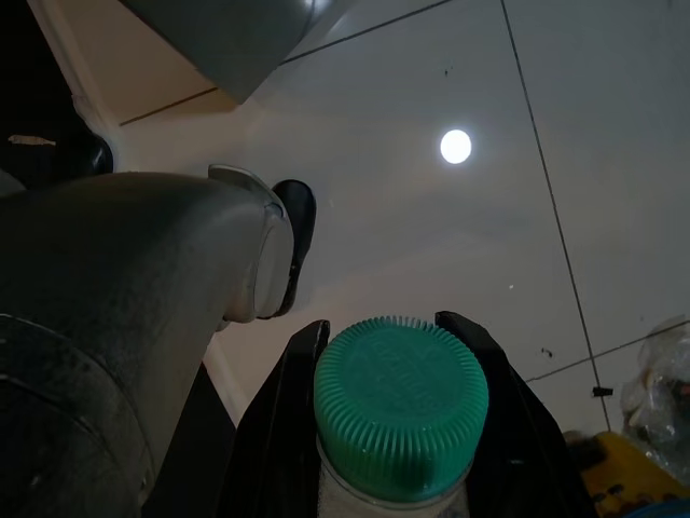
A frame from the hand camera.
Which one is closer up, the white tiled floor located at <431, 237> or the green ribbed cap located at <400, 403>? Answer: The green ribbed cap.
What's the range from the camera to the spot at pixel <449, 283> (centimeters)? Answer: 64.5 centimeters.
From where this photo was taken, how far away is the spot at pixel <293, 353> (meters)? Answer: 0.084 meters.
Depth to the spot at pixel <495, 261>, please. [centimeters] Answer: 64.6 centimeters.
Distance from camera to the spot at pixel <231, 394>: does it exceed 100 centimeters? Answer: Nope.
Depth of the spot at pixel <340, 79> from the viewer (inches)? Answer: 23.0 inches.
